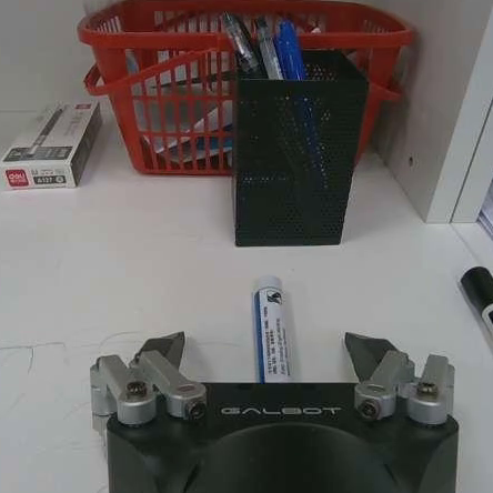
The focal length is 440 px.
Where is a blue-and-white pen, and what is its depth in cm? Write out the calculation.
Pixel: (272, 330)
Edges: (256, 331), (286, 329)
Size in pixels = √((286 − 256)² + (331 − 329)²) = 30 px
Actual size ≈ 1.5 cm
Depth = focal length × actual size / size in pixels = 440 × 1.5 / 30 = 22.0 cm
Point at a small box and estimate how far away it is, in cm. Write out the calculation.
Pixel: (50, 144)
Edges: (11, 145), (92, 144)
Size in pixels = √((92 − 11)² + (145 − 144)²) = 81 px
Actual size ≈ 6.7 cm
Depth = focal length × actual size / size in pixels = 440 × 6.7 / 81 = 36.4 cm
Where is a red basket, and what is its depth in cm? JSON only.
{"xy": [162, 54], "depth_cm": 29.8}
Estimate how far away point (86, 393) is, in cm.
19.9
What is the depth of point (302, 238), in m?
0.290
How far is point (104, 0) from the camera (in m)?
0.434
